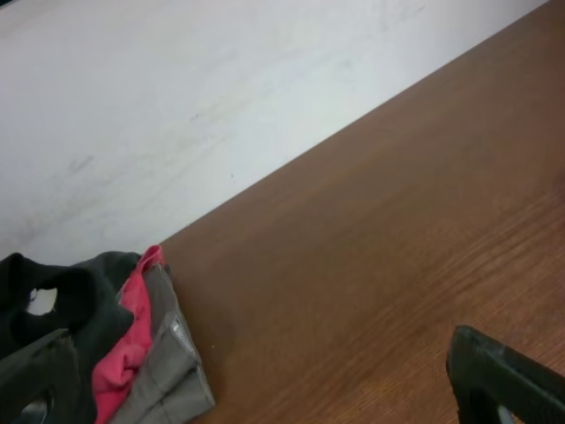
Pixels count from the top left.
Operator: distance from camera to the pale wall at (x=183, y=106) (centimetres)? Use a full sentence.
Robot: The distance from the camera to the pale wall at (x=183, y=106) is 57.2 centimetres.
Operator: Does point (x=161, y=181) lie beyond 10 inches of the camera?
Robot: Yep.
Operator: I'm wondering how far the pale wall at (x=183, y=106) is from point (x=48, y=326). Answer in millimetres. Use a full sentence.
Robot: Measured in 3D, the distance from point (x=48, y=326) to the pale wall at (x=183, y=106) is 368 millimetres.
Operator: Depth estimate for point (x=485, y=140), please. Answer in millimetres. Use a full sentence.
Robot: Point (x=485, y=140) lies at roughly 465 millimetres from the camera.
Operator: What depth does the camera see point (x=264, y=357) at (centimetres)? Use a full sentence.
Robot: The camera is separated from point (x=264, y=357) by 33.1 centimetres.
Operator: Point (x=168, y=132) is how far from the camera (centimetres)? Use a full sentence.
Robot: The distance between the lens and point (x=168, y=132) is 57.5 centimetres.
